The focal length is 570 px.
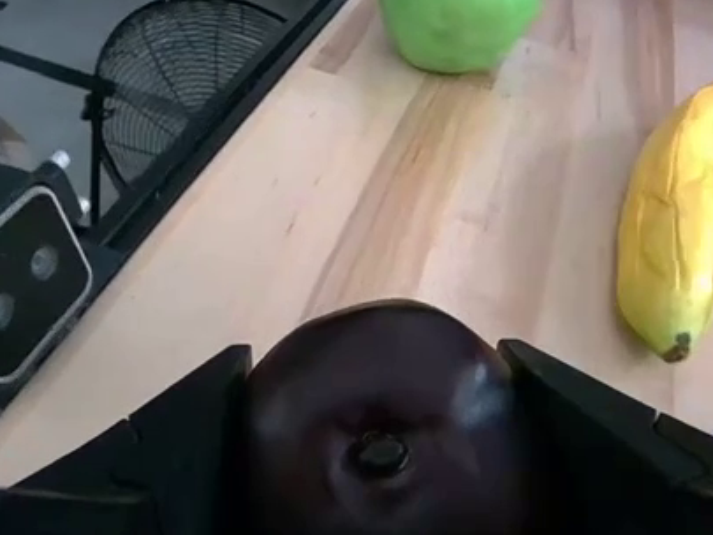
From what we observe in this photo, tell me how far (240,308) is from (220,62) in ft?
2.674

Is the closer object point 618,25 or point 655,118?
point 655,118

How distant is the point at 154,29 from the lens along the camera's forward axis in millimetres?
911

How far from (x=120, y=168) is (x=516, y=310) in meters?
1.066

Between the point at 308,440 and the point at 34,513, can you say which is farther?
the point at 308,440

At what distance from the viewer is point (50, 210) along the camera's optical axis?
150mm

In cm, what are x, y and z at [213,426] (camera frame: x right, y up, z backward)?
(-1.9, -2.1, -7.6)

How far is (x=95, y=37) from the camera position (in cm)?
178.8

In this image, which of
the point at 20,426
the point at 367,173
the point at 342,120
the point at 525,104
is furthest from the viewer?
the point at 525,104

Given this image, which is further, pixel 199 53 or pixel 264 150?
pixel 199 53

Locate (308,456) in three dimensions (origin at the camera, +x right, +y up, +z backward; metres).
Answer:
(-0.006, -0.025, -0.076)

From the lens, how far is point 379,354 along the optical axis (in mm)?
82

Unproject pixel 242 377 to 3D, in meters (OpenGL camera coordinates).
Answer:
(-0.018, -0.017, -0.090)

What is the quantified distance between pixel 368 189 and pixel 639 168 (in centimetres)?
10.8

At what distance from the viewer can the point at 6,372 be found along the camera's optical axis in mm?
148

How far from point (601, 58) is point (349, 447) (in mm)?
315

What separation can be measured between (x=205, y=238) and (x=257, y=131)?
0.066m

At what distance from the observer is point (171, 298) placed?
0.618 feet

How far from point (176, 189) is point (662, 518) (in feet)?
0.652

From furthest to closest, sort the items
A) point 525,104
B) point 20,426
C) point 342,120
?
point 525,104, point 342,120, point 20,426

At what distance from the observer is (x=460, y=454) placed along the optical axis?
7.6cm

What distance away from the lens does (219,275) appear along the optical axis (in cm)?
19.7

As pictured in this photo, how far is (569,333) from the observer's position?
0.651 ft
